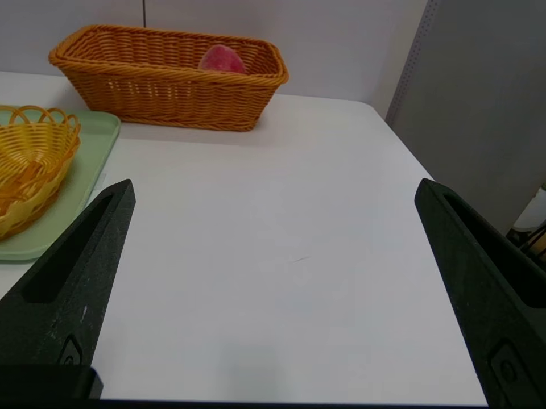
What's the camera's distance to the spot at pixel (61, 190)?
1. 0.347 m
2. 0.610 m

1. 0.347 m

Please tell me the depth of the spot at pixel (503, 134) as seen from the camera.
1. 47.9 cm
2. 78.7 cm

2. 78.7 cm

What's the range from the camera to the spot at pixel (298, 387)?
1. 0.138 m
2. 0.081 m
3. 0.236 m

3. 0.236 m

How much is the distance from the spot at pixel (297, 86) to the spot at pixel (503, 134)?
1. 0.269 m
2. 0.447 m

2. 0.447 m

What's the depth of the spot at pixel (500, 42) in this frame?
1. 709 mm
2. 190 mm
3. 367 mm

1. 709 mm

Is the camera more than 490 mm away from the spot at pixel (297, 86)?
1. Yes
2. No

1. Yes

